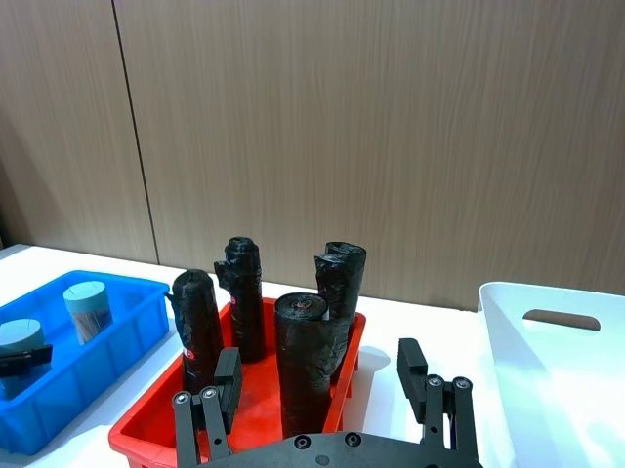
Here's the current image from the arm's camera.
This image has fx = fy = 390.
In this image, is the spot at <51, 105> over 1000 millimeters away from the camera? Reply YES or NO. NO
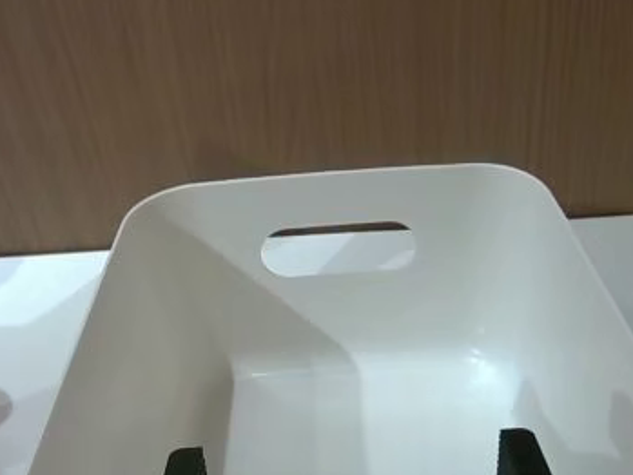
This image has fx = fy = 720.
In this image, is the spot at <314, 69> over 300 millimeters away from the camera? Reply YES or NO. YES
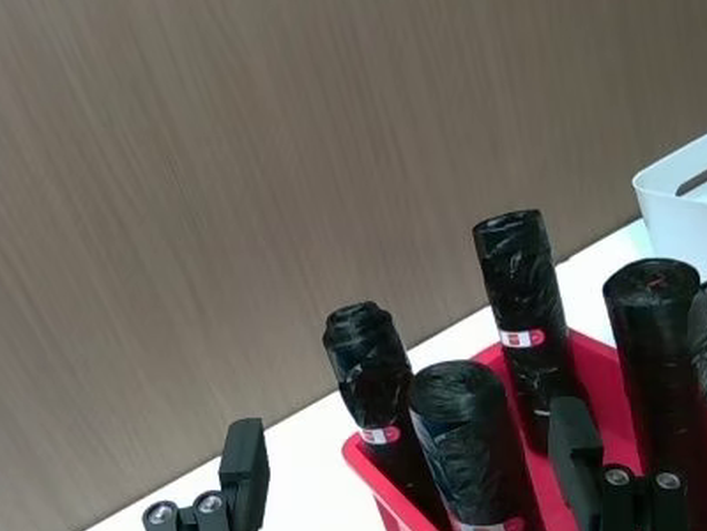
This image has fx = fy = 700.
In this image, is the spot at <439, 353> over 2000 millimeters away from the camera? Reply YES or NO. NO
